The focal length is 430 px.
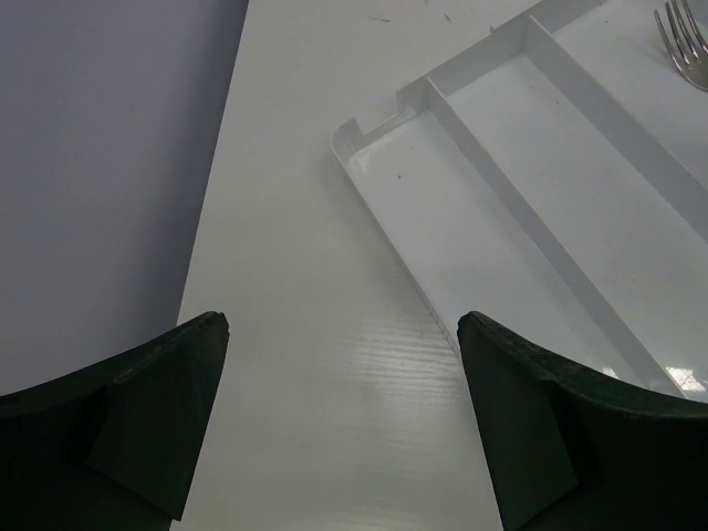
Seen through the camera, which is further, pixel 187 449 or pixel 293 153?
pixel 293 153

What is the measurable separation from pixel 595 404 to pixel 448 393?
19.4cm

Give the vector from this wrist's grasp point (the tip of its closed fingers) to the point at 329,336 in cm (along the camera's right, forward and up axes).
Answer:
(-1.2, 13.1, -2.6)

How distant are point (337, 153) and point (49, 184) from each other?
6.90 inches

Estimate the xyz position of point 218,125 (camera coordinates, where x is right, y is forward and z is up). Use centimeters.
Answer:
(-11.8, 36.7, 12.4)

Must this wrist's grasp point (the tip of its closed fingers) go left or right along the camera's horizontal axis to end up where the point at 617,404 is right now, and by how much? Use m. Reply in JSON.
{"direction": "right", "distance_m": 0.047}

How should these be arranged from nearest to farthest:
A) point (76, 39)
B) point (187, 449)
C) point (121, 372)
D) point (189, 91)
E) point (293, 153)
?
point (121, 372) → point (187, 449) → point (76, 39) → point (293, 153) → point (189, 91)

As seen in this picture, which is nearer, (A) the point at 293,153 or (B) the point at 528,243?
(B) the point at 528,243

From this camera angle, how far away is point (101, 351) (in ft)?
0.94

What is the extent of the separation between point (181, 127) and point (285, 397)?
237mm

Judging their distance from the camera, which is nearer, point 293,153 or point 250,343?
point 250,343

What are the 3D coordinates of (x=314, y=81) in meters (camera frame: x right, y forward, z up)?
(-0.034, 0.348, 0.154)

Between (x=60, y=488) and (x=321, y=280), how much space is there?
0.23 m

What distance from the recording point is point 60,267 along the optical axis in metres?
0.26

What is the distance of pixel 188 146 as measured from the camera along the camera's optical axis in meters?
0.36

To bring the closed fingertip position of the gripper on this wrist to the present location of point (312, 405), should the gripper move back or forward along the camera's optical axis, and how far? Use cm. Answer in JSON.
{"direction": "forward", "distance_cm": 11.9}

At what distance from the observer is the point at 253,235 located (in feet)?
1.03

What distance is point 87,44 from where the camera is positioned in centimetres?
26.8

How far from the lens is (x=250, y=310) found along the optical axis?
0.974 ft

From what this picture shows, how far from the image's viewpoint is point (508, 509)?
0.10m

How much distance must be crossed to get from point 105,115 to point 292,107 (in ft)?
0.43

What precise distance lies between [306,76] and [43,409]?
0.34 m

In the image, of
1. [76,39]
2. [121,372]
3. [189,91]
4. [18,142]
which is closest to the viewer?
[121,372]

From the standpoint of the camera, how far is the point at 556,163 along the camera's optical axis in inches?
11.05

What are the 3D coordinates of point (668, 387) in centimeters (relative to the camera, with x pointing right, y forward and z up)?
(16.4, 22.6, -6.1)

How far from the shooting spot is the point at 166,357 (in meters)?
0.11

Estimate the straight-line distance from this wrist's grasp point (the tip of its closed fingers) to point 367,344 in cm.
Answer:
12.8
